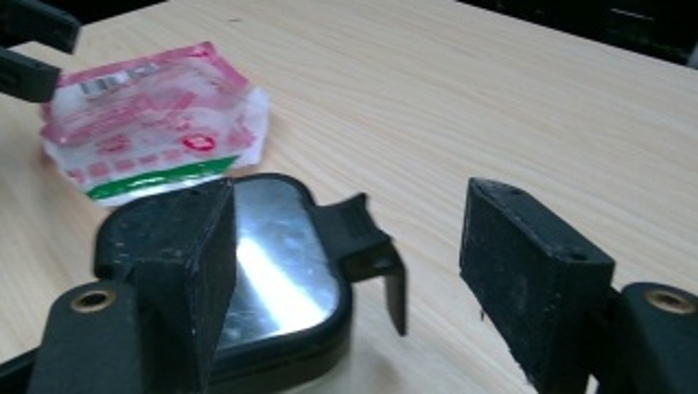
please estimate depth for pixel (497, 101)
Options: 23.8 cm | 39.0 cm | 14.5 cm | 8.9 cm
39.0 cm

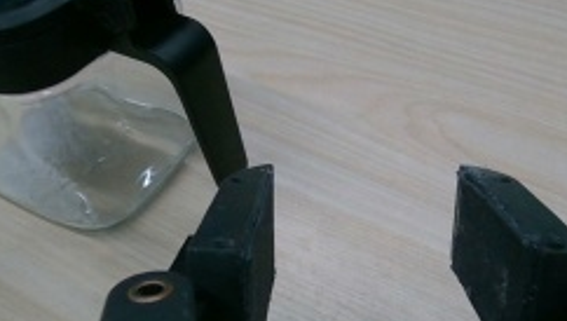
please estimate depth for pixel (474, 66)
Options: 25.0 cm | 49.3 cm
25.0 cm

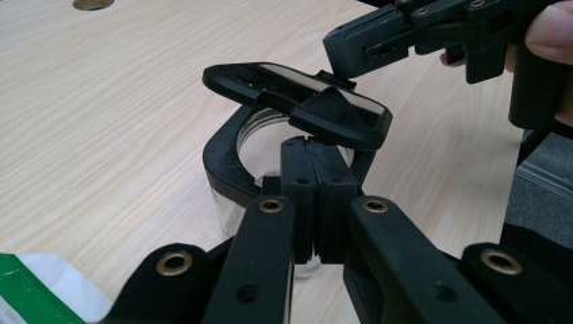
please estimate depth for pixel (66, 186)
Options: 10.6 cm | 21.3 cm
21.3 cm

